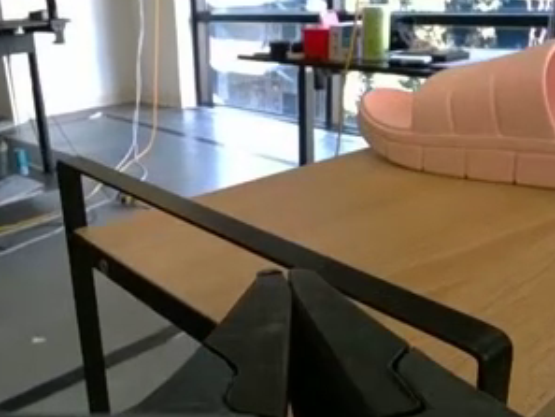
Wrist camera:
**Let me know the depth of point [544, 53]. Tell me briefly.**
29.9 centimetres or so.

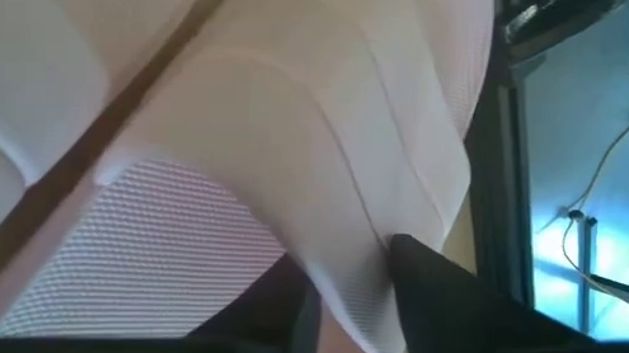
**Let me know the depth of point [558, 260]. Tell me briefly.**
196.6 centimetres or so.

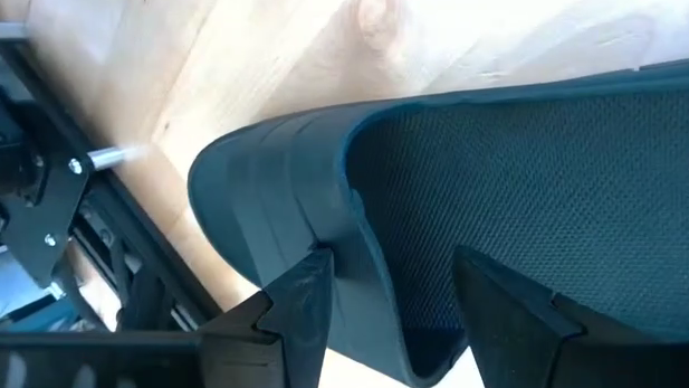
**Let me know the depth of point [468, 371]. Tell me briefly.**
15.6 centimetres or so.

